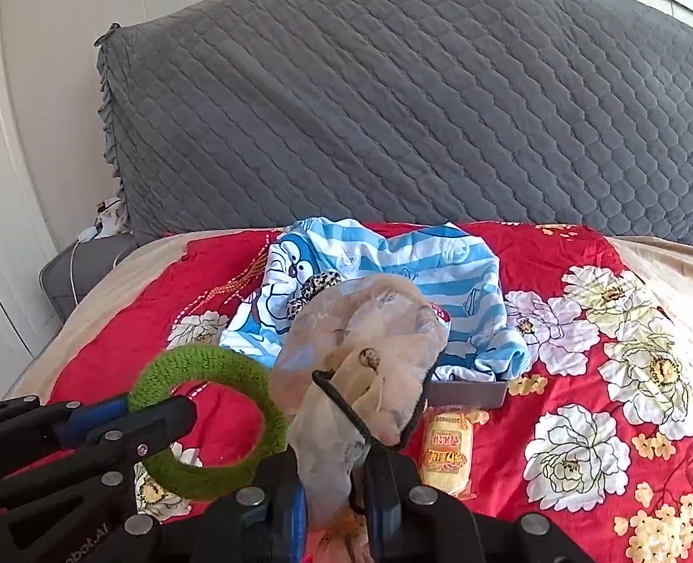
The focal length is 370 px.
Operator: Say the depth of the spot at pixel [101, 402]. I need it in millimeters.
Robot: Approximately 121mm
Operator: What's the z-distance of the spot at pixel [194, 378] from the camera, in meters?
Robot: Approximately 0.142m
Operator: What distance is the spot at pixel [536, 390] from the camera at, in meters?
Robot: Approximately 0.311m
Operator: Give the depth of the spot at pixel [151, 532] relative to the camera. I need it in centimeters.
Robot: Approximately 5.5cm
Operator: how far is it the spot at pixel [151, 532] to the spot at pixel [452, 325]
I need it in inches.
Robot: Approximately 15.8in
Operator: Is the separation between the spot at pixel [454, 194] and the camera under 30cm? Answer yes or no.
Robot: No
